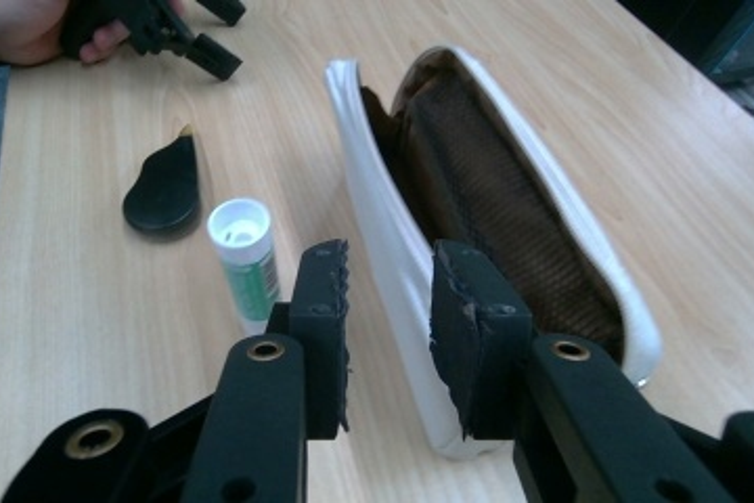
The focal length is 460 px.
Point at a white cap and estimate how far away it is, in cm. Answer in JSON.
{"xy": [239, 225], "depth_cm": 19.0}
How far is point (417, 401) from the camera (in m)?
0.24
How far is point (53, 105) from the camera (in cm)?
36.0
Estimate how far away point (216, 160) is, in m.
0.33
